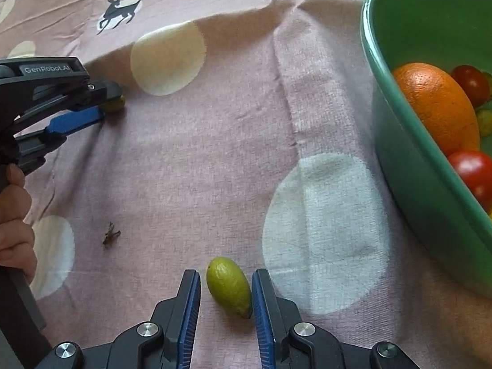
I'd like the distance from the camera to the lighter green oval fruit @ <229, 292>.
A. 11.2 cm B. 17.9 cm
A
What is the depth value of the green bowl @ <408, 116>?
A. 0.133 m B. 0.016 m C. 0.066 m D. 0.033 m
C
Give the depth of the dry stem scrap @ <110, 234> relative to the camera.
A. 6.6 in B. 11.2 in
A
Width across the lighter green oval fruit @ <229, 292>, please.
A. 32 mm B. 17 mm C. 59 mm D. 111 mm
B
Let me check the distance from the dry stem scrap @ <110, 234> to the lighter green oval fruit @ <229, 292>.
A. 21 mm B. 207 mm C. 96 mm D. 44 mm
C
